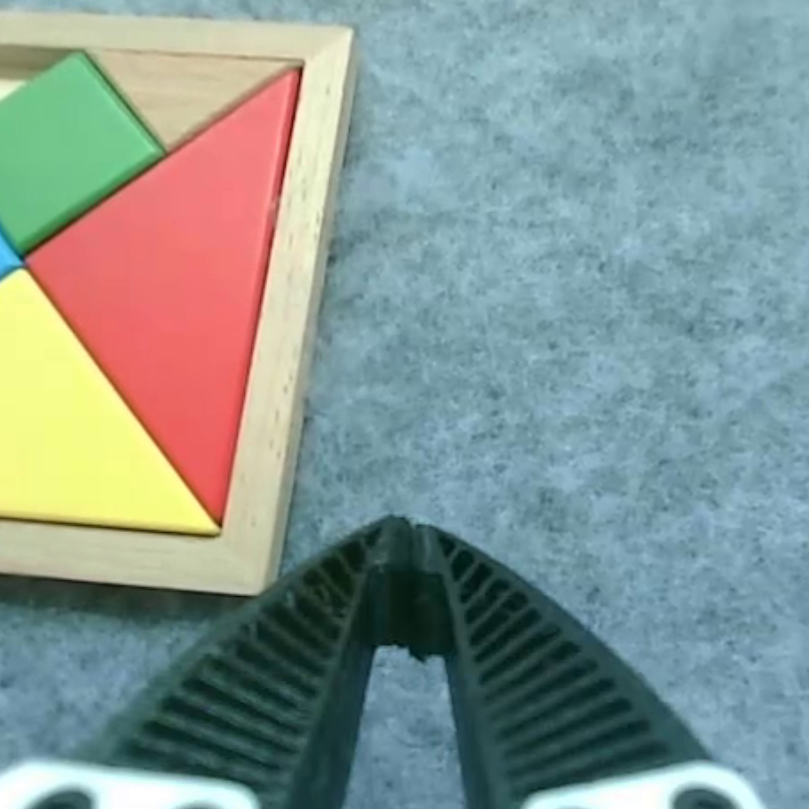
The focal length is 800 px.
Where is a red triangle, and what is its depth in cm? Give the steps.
Position in the image: (155, 274)
Edges: (33, 256), (260, 296)
Size in pixels = √((260 − 33)² + (296 − 256)²) = 230 px
True size ≈ 4.6 cm
Depth = focal length × true size ÷ size in pixels = 800 × 4.6 ÷ 230 = 16.0 cm
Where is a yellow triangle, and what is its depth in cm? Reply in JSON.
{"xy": [2, 420], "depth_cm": 14.8}
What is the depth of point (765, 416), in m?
0.153
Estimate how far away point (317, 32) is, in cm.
17.3
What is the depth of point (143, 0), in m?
0.187
